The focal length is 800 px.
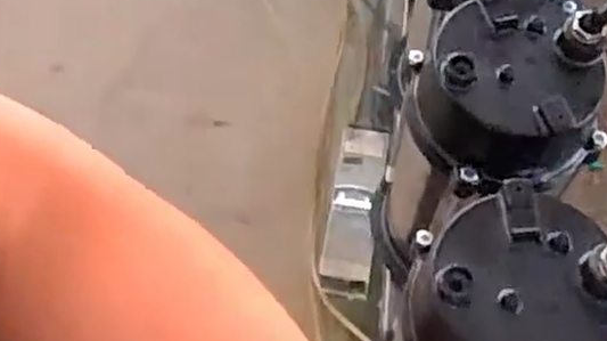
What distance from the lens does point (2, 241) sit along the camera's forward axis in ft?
1.053

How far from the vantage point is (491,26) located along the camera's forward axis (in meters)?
0.504

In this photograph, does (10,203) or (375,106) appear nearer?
(10,203)

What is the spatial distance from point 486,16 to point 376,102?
3.751ft

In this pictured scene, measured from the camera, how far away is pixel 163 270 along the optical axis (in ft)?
1.134

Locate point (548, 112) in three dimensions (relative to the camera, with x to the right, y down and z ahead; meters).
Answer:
(0.145, -0.034, 0.459)

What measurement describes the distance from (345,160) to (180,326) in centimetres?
115.8

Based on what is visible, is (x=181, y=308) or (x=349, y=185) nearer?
(x=181, y=308)

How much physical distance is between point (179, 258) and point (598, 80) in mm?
299

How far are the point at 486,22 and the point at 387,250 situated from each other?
0.258 metres

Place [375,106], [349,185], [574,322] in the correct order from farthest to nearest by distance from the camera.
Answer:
[375,106] > [349,185] > [574,322]

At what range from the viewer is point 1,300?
1.089 feet

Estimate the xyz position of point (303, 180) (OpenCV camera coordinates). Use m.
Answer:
(0.002, 0.025, 2.031)

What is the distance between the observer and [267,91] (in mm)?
2091

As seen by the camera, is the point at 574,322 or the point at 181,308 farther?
the point at 574,322

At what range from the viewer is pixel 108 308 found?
1.117ft

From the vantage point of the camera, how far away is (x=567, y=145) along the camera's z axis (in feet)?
1.640

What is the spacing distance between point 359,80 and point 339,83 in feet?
0.217

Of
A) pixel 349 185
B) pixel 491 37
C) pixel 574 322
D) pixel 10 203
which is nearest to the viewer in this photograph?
pixel 10 203

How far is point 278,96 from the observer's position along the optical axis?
2.087 meters

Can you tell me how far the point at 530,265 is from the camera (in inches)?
16.79

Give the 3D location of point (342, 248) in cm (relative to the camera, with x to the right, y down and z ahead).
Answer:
(7.0, 13.7, 142.2)

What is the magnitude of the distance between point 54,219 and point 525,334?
23.8 cm
